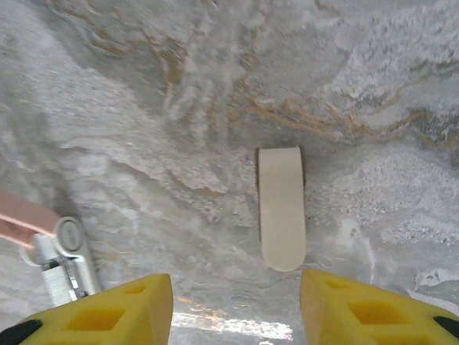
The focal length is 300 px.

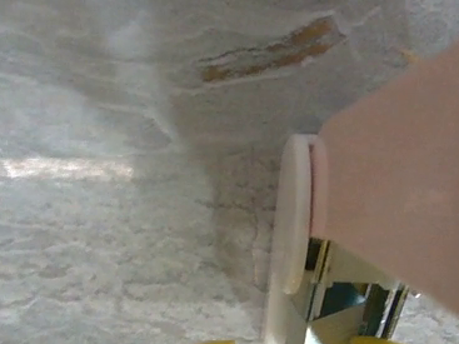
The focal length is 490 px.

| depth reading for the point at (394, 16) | 7.8 cm |
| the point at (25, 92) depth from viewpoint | 8.6 cm |
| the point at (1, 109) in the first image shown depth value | 21.8 cm |
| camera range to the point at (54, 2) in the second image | 7.9 cm |
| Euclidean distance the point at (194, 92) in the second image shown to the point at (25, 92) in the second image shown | 2.8 cm |
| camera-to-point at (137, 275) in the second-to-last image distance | 20.4 cm |
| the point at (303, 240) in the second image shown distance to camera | 7.6 cm |
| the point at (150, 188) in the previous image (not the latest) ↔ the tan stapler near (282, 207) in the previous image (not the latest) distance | 9.3 cm |
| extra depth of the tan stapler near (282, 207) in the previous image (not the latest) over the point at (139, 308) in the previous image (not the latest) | 8.2 cm |
